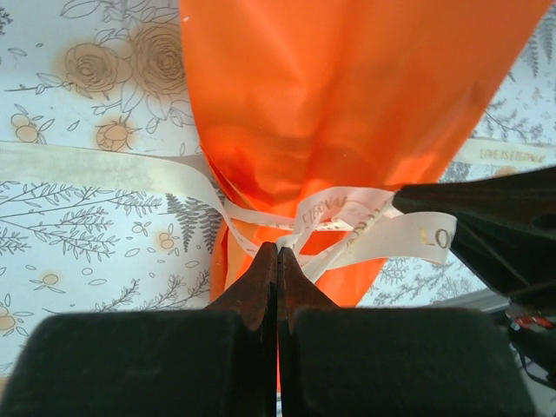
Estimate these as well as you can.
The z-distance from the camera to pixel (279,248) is 14.0 cm.
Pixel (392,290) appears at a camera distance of 37.1 cm.
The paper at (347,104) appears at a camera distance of 23.3 cm.
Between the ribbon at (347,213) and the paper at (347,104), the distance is 7.8 cm.
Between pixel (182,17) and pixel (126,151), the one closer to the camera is pixel (182,17).
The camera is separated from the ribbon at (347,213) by 21.1 cm.
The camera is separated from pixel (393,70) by 23.2 cm.
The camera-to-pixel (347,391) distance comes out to 2.9 cm.
